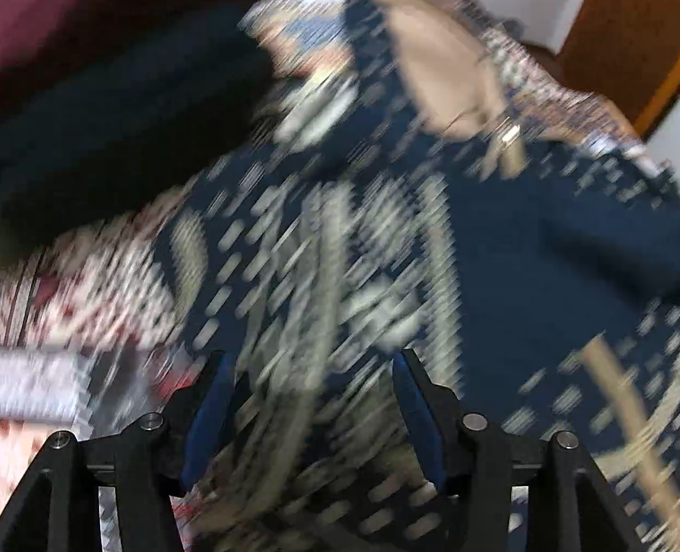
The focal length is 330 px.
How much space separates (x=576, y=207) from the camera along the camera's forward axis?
0.759 feet

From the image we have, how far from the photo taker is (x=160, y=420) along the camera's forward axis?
0.070 m

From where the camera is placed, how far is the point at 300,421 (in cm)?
14.4

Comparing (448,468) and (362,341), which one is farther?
(362,341)

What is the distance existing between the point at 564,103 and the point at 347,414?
0.524 metres

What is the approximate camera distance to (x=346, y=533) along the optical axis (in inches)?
4.58

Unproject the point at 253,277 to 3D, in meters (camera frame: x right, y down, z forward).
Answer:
(-0.045, 0.001, 0.171)

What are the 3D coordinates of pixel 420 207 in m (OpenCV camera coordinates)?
(0.052, -0.044, 0.207)

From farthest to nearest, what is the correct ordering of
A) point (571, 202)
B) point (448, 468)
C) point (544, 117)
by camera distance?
point (544, 117) > point (571, 202) > point (448, 468)

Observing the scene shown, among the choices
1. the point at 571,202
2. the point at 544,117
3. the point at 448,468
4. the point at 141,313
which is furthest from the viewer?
the point at 544,117

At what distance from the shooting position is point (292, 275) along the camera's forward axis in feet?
0.566

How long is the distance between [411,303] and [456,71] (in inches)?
9.48

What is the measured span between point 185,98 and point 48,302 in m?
0.162

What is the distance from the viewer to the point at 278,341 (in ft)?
0.526

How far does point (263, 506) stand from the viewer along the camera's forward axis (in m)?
0.124

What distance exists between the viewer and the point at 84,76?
9.8cm

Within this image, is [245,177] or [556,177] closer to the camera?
[245,177]

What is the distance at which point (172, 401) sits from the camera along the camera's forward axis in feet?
0.265

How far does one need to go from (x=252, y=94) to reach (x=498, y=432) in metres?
0.234

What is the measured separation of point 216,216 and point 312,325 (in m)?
0.085

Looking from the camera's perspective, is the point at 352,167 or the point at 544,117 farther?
the point at 544,117

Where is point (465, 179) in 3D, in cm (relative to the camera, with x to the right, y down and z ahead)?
(9.6, -7.2, 23.2)

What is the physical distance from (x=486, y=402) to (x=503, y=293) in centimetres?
7.1
